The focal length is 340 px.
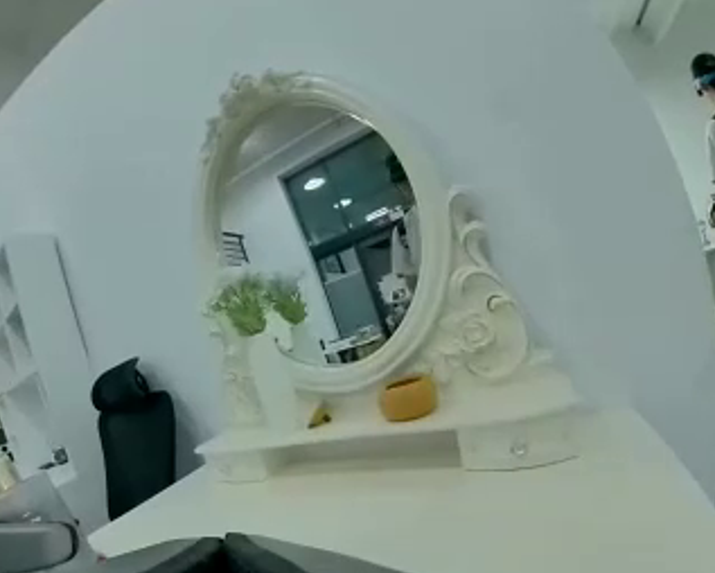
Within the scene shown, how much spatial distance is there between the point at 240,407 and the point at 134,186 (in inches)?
31.95

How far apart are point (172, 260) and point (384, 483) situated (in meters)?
0.808

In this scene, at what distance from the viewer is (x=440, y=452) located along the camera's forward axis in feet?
1.866

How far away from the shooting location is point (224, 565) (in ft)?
0.242

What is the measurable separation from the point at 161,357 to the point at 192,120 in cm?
72.1

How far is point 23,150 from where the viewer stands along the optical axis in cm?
138.3

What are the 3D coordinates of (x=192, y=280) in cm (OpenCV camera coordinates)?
(-43.8, -2.9, 86.1)

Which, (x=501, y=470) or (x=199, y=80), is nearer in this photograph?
(x=501, y=470)

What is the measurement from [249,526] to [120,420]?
2.654 feet

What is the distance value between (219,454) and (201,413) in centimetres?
29.1

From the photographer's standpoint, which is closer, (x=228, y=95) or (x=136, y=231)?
(x=228, y=95)

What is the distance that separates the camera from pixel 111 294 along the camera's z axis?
3.423ft

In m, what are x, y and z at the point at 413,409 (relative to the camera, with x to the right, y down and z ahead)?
(0.094, 0.186, 0.527)

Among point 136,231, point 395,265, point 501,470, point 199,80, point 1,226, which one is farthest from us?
point 1,226

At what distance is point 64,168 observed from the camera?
46.02 inches

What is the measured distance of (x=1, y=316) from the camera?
1060 mm

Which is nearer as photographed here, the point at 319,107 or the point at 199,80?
the point at 319,107

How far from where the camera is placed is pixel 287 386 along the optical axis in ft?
2.038

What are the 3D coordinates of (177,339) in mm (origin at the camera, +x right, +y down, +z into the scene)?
(-522, 143, 896)

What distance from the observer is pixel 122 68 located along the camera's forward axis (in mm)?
982

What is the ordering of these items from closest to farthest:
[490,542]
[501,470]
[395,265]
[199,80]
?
1. [490,542]
2. [501,470]
3. [395,265]
4. [199,80]

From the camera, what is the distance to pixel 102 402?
92.8cm

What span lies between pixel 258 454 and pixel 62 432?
1012mm
